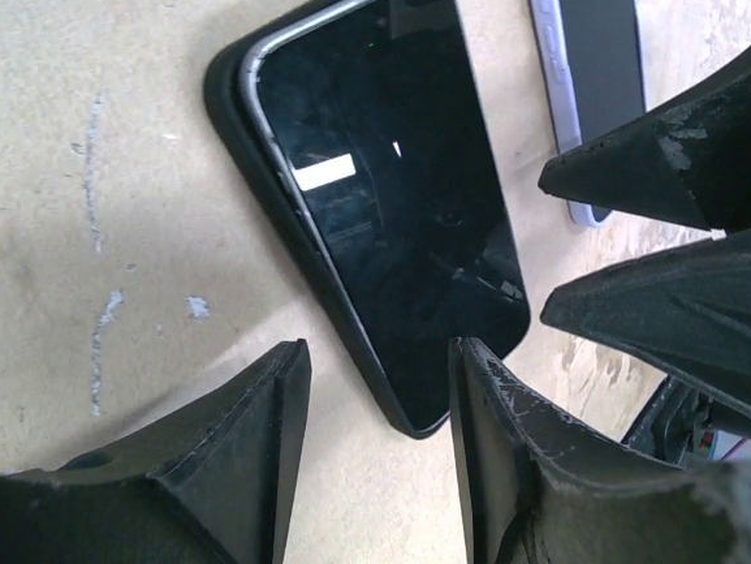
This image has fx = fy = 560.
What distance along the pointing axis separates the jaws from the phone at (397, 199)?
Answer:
4.8 centimetres
